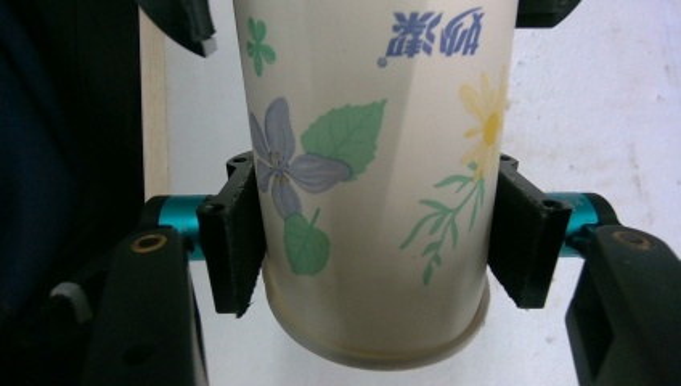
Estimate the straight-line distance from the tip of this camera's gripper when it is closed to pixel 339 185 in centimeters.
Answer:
4.3

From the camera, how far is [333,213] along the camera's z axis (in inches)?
2.91

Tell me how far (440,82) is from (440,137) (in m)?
0.01

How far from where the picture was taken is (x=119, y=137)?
268 millimetres

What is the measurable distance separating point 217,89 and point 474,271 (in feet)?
0.50

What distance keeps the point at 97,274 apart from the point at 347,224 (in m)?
0.05

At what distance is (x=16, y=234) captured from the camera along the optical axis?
208 mm

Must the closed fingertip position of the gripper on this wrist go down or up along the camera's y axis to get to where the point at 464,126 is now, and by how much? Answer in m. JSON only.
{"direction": "up", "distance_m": 0.020}

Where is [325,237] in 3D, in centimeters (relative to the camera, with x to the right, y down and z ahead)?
(-0.3, 1.0, 7.7)

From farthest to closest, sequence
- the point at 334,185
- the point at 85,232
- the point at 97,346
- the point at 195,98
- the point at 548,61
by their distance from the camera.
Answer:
the point at 85,232 > the point at 548,61 > the point at 195,98 > the point at 334,185 > the point at 97,346

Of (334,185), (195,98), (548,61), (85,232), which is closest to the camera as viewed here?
(334,185)

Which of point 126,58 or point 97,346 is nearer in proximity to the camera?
point 97,346

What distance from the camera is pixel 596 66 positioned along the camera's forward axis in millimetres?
208

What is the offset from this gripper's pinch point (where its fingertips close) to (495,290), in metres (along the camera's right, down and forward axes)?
(0.075, 0.046, 0.075)

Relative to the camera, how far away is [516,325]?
18.7cm

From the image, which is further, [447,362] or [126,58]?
[126,58]

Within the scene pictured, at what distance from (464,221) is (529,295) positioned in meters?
0.03

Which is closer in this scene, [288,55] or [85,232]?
[288,55]

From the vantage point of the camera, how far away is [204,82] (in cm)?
18.0

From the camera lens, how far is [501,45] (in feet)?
0.22

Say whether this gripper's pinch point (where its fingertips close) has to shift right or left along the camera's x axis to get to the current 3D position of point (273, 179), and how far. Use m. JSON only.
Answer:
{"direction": "left", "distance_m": 0.024}

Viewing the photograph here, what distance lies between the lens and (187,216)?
0.08 m

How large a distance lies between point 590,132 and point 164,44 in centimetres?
24.3

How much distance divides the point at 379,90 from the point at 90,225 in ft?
0.90

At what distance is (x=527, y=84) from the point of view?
0.20 m

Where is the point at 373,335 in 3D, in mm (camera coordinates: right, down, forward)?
(8, 34, 82)

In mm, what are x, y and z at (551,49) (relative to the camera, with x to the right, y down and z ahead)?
(126, -85, 206)
